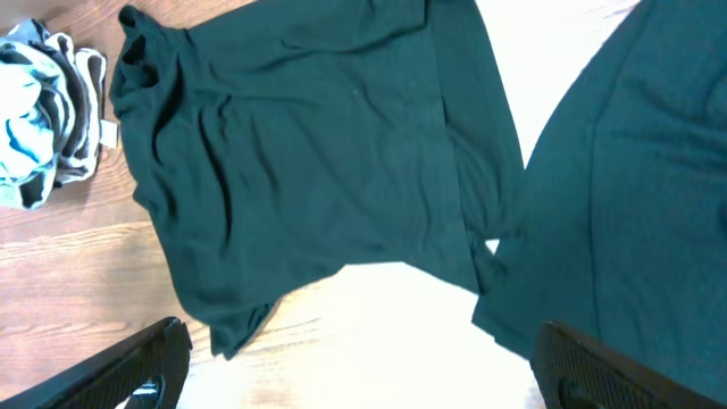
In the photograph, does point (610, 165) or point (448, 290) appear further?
point (448, 290)

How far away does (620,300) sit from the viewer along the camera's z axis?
0.337 metres

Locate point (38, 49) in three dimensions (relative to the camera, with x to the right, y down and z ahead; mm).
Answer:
(-484, -231, 549)

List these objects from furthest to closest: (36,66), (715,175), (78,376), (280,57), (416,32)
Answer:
(36,66) → (280,57) → (416,32) → (715,175) → (78,376)

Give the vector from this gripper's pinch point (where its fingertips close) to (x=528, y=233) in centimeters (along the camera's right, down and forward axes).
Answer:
(16.9, -0.4, 27.4)

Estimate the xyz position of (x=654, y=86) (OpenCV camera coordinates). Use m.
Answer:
(0.260, -0.102, 0.321)

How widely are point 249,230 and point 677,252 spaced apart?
454mm

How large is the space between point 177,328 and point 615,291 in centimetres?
37.9

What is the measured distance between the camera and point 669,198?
0.320 m

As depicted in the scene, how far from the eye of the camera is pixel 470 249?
0.386 meters

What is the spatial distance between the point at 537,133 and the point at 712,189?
145 mm

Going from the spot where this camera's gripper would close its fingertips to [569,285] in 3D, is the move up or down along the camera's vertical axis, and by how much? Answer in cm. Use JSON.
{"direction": "down", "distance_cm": 4.6}

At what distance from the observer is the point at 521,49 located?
366mm

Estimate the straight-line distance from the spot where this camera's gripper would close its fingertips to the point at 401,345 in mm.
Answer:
360

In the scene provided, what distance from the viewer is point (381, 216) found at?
1.376 feet

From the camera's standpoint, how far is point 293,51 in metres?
0.443

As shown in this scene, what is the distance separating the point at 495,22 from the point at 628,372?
1.271ft

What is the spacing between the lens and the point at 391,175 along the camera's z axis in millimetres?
416

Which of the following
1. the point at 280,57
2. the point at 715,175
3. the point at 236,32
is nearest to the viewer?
the point at 715,175

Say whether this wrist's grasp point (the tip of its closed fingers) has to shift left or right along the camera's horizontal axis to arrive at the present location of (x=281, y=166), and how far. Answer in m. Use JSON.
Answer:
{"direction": "left", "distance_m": 0.101}

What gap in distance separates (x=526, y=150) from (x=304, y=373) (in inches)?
14.97

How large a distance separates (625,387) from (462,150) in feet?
1.122

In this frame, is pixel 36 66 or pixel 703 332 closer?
pixel 703 332

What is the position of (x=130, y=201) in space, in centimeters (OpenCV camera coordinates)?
(-36.9, -0.2, 58.7)

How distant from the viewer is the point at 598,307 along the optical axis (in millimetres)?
345

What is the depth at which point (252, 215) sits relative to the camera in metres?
0.484

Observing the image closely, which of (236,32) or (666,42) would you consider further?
(236,32)
